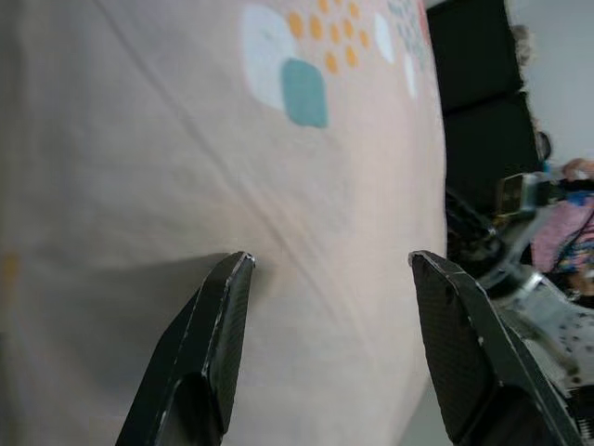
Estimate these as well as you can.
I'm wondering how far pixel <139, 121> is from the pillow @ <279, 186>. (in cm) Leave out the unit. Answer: 4.5
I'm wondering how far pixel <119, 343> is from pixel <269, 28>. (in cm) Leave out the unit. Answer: 10.0
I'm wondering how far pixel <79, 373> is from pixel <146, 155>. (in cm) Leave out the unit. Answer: 5.3
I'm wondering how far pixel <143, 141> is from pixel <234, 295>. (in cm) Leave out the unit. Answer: 4.3
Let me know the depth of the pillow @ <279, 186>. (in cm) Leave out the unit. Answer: 11.9
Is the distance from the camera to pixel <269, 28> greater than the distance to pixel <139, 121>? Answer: Yes.
